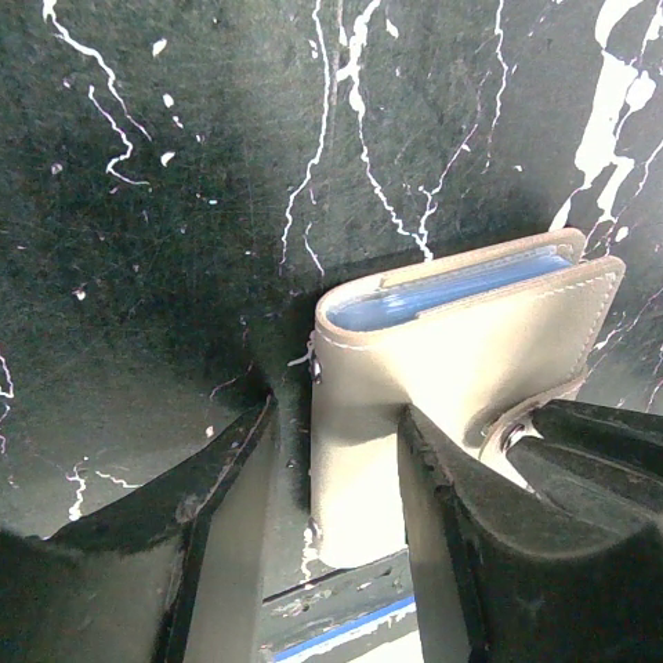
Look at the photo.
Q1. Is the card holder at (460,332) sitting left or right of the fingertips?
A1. right

